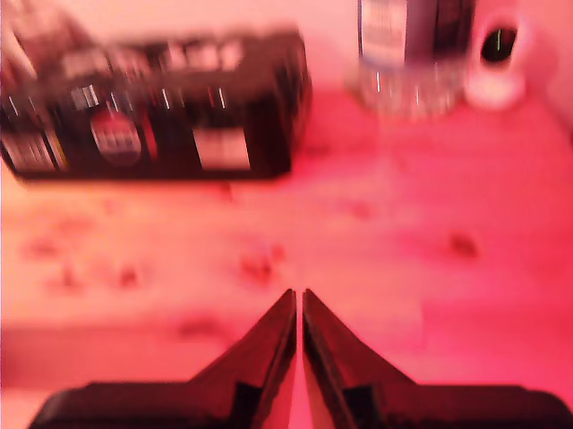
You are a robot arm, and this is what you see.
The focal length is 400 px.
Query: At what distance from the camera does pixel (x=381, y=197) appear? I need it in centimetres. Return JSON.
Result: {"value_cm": 46.0}
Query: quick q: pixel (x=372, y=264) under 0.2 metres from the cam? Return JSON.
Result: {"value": false}
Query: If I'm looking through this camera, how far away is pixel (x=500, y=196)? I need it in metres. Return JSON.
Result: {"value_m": 0.439}
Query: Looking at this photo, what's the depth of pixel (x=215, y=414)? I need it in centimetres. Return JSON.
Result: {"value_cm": 5.2}
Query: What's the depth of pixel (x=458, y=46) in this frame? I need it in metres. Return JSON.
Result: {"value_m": 0.525}
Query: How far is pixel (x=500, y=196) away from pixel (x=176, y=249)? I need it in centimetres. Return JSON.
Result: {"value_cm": 35.2}
